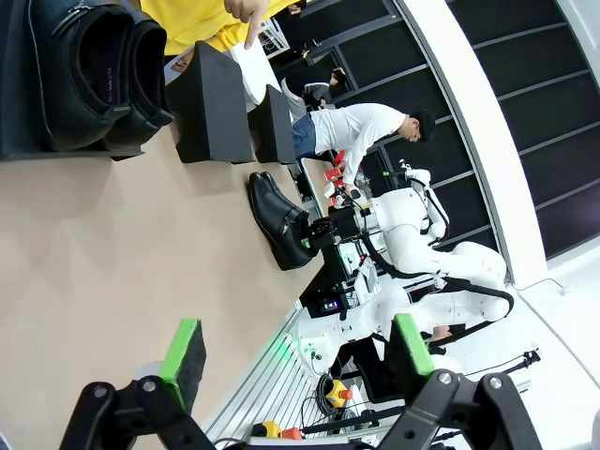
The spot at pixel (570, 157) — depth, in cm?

about 351.9 cm

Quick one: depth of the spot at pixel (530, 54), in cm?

about 339.3 cm

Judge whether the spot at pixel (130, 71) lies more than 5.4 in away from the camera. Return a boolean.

true

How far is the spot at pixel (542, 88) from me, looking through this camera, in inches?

about 135.9 in

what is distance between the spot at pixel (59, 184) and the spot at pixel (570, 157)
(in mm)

about 5190 mm

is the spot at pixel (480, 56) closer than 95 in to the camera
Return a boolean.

false

